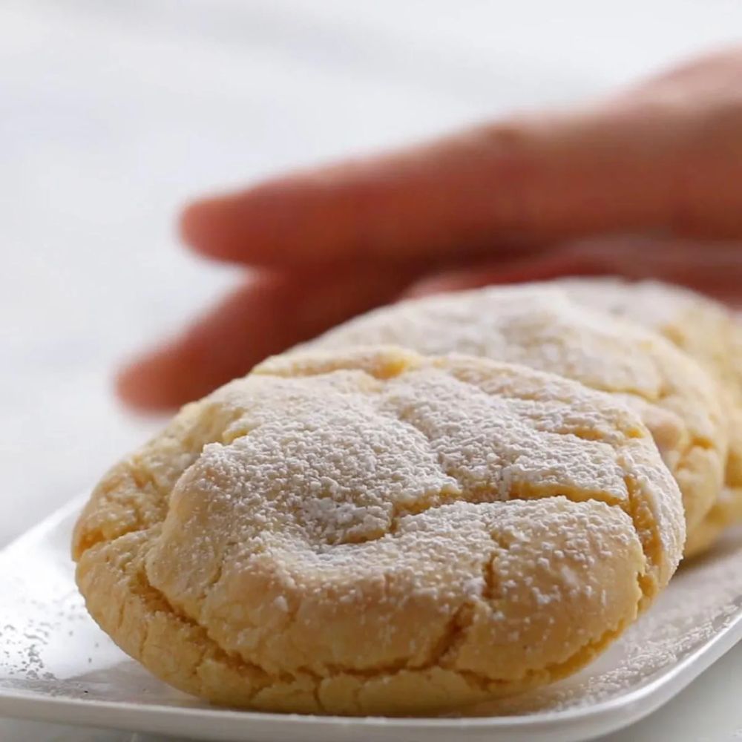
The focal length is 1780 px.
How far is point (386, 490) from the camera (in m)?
0.217
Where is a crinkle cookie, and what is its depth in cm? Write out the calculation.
Position in the image: (381, 535)
Endpoints: (78, 562), (679, 508)
Size in pixels = sqrt((679 - 78)^2 + (562 - 508)^2) = 603 px
Actual size ≈ 7.3 cm
Distance from the camera = focal length * actual size / size in pixels = 1780 * 7.3 / 603 = 21.5 cm
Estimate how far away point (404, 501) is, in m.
0.216
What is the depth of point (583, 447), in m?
0.224
